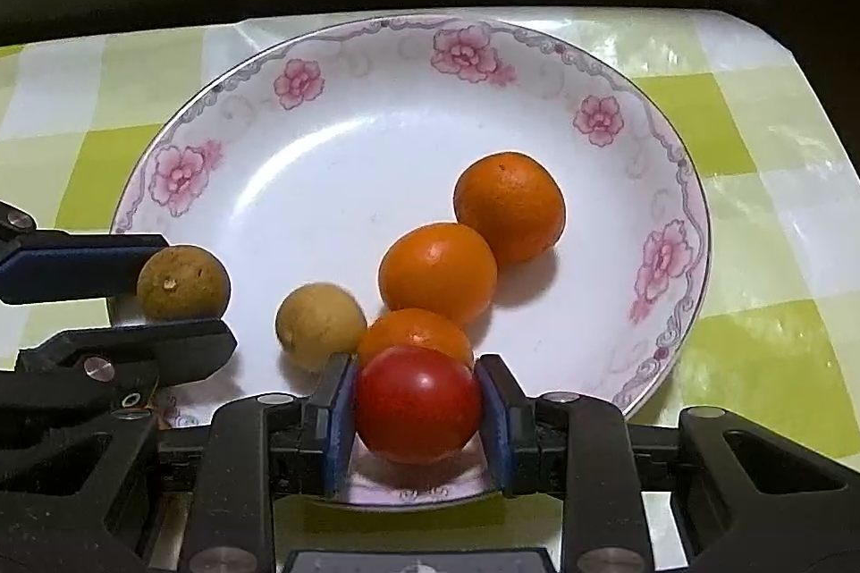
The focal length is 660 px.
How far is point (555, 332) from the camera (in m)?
0.189
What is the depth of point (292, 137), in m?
0.243
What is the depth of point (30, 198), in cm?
24.6
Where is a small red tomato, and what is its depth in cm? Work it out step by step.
Location: (416, 400)
Edge pixels: (417, 347), (417, 464)
Size in pixels = 464 - 347 = 117 px
Actual size: about 2.5 cm
Distance = focal length * actual size / size in pixels = 660 * 2.5 / 117 = 14.1 cm
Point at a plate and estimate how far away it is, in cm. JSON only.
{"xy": [336, 141], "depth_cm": 24.3}
